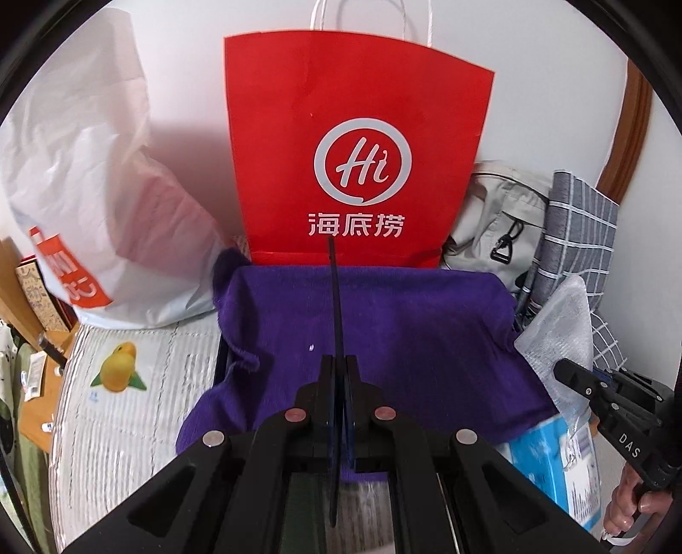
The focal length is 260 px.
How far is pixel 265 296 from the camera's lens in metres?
0.279

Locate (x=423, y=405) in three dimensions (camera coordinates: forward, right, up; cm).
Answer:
(22.7, 8.3, -10.4)

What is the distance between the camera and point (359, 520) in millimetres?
158

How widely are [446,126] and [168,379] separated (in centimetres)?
35.6

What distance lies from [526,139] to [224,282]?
1.623ft

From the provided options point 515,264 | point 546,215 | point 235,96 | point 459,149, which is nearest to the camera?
point 235,96

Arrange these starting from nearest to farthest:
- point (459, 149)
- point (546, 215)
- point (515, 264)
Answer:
point (459, 149)
point (546, 215)
point (515, 264)

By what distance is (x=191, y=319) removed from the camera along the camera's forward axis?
0.267 m

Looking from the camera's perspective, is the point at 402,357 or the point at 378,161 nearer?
the point at 378,161

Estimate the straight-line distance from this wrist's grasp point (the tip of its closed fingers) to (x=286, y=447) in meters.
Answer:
0.067

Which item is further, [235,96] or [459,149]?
[459,149]

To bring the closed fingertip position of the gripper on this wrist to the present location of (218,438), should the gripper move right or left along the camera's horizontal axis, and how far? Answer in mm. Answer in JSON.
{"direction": "left", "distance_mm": 35}

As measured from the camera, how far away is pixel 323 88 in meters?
0.151

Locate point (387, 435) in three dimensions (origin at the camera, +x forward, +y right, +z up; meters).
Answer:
(0.074, 0.016, -0.044)

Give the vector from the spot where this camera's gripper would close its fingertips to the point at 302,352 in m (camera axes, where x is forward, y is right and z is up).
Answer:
(0.124, -0.033, -0.021)

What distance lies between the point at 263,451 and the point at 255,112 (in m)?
0.215

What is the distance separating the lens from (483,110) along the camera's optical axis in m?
0.164

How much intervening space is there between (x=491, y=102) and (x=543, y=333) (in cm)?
32.3

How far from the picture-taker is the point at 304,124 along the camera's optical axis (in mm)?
173

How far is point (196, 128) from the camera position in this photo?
9.57 inches

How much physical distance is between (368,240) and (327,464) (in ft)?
0.765

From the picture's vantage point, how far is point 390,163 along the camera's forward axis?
0.204m

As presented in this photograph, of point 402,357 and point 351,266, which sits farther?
point 351,266

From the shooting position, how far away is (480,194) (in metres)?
0.267

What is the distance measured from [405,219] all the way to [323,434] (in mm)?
227

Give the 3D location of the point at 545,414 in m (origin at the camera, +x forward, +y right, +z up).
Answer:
(0.182, 0.212, -0.120)

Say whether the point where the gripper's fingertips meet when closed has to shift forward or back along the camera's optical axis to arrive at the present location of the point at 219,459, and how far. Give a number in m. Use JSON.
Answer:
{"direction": "back", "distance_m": 0.075}
